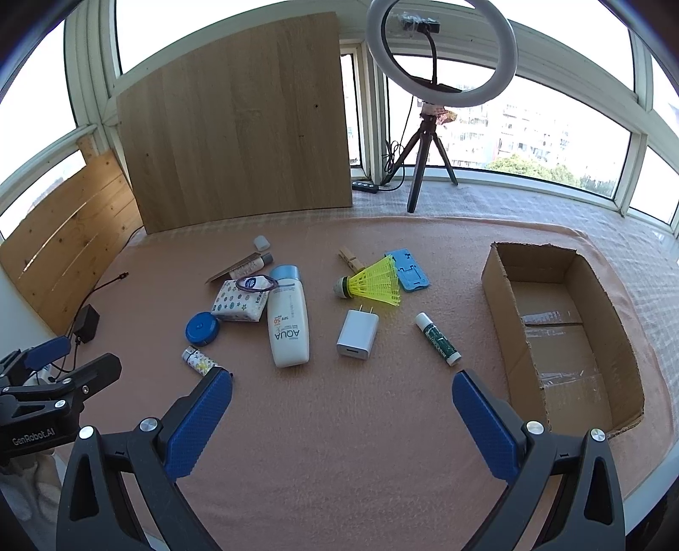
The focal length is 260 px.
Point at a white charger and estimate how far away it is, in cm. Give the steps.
Location: (354, 343)
Edge pixels: (350, 356), (364, 311)
Apparent span = sqrt((364 - 350)**2 + (356 - 311)**2) = 47 px
True span ~ 5.1 cm
Depth = focal length * true span / apparent span = 260 * 5.1 / 47 = 28.2 cm
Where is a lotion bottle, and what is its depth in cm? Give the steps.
Location: (286, 307)
Edge pixels: (267, 317), (307, 314)
Apparent span = sqrt((307 - 267)**2 + (317 - 314)**2) = 40 px
True span ~ 4.6 cm
Depth = focal length * true span / apparent span = 260 * 4.6 / 40 = 29.9 cm
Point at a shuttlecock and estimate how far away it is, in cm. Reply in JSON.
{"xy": [378, 282], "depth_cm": 28.7}
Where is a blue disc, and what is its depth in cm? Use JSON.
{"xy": [201, 332], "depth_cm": 29.9}
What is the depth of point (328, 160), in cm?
43.4
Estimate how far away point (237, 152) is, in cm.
42.8
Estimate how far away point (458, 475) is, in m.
0.175
